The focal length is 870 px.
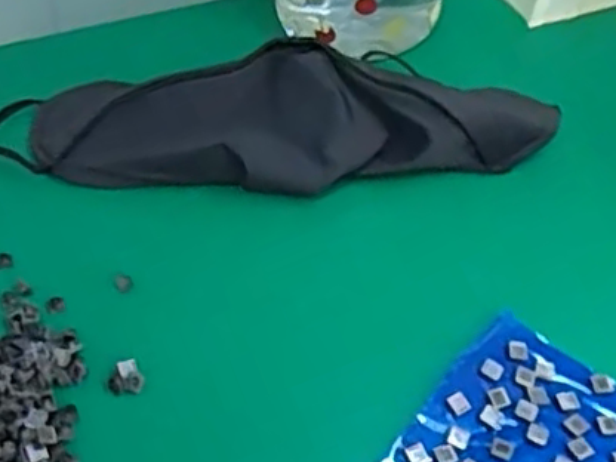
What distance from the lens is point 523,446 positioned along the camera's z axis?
0.282 metres

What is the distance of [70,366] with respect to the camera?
0.954 feet

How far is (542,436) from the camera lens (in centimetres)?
28.3

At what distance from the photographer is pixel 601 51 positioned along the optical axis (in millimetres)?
450

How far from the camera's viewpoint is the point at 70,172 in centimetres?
35.4

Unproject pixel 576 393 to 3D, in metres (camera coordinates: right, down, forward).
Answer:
(0.087, 0.053, 0.295)

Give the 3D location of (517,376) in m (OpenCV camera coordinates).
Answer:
(0.068, 0.048, 0.296)

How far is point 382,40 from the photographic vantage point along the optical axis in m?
0.436

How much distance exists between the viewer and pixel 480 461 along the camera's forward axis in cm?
27.8

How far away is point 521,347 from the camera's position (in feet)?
0.995

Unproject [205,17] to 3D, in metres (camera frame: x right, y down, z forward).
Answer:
(-0.056, -0.114, 0.455)

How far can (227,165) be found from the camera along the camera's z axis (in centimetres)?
34.6
